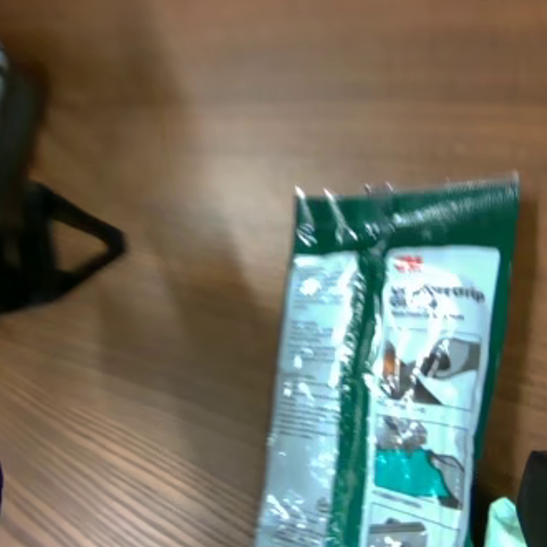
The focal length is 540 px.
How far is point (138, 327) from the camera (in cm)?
42.1
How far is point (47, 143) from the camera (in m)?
0.52
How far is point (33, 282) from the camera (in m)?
0.28
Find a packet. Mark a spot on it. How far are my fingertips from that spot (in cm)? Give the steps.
Where the fingertips would meet: at (258, 476), depth ≈ 9.5 cm
Packet: at (395, 302), depth ≈ 30.7 cm
Ahead = object depth − fingertip depth = 30.7 − 9.5 = 21.2 cm
Right of the fingertips ≈ 7.8 cm
Down from the fingertips ≈ -2.1 cm
Straight-line distance = √(ahead² + right² + down²) = √(21.2² + 7.8² + (-2.1)²) = 22.7 cm
